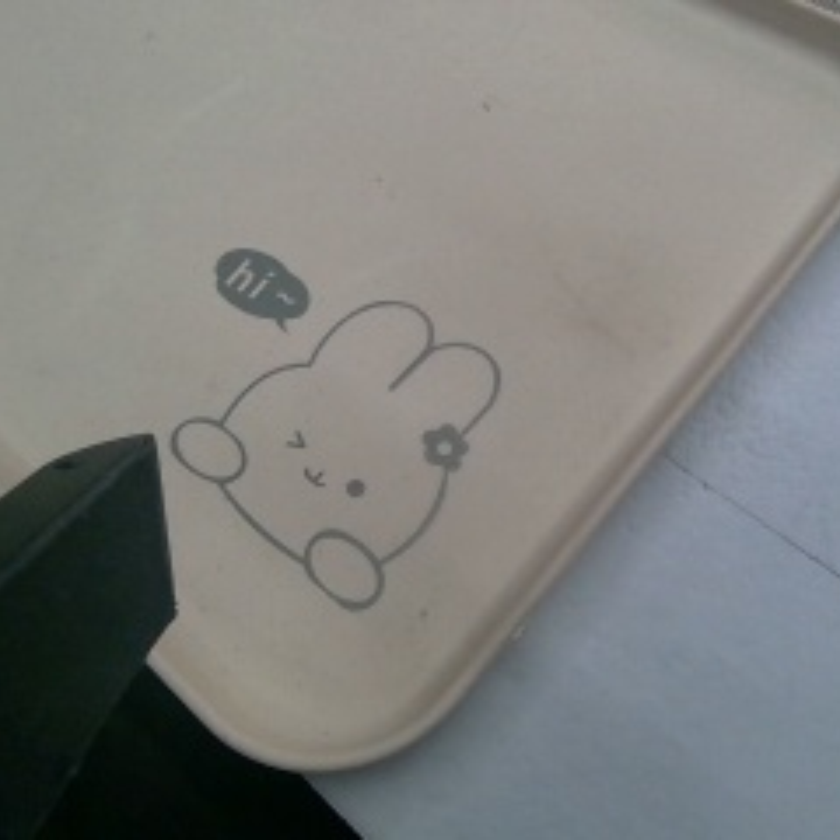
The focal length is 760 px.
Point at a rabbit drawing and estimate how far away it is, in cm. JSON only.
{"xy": [337, 456], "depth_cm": 18.8}
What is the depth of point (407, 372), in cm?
19.8
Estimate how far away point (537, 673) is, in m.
0.165
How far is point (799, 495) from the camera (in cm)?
18.2
